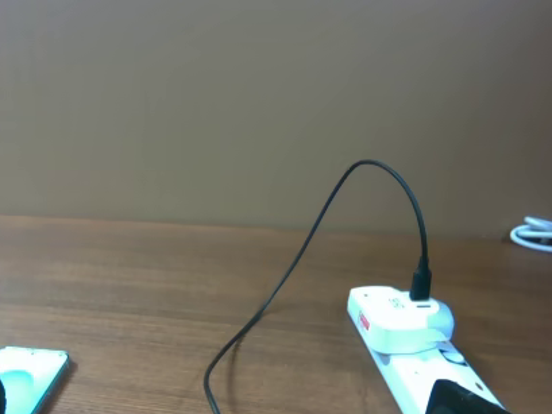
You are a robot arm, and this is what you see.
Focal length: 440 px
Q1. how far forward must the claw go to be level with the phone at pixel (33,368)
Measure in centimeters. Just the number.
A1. 21

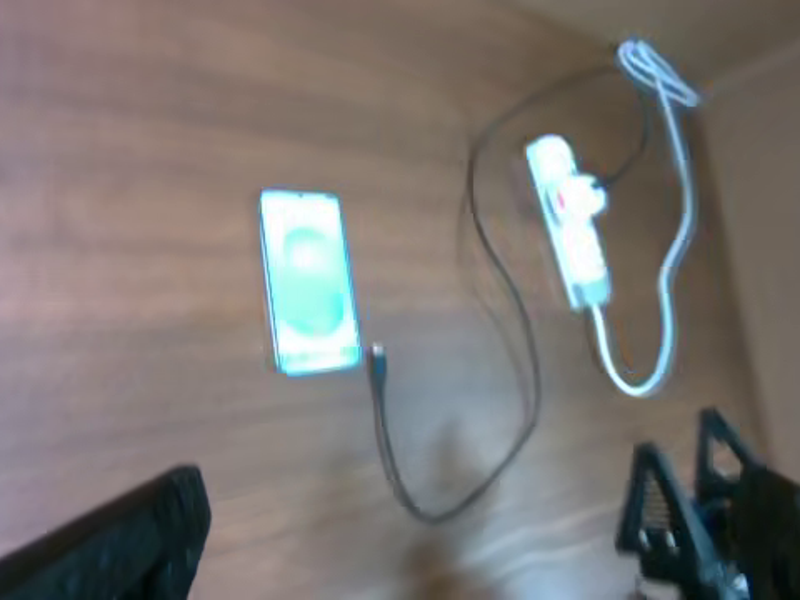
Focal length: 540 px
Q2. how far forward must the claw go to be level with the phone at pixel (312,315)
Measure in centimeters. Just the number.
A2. 32

